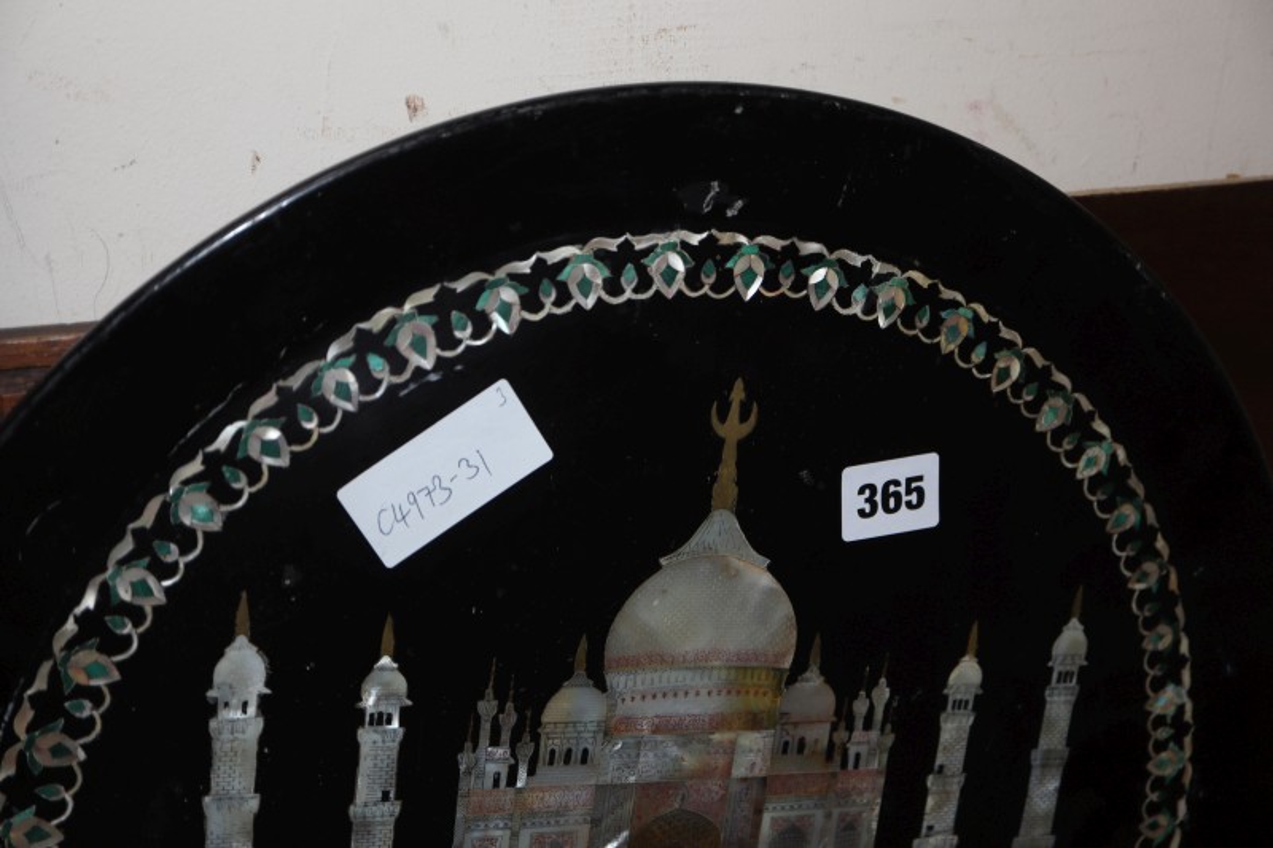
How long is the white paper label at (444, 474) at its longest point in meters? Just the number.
0.063
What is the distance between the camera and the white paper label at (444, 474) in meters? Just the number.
0.703
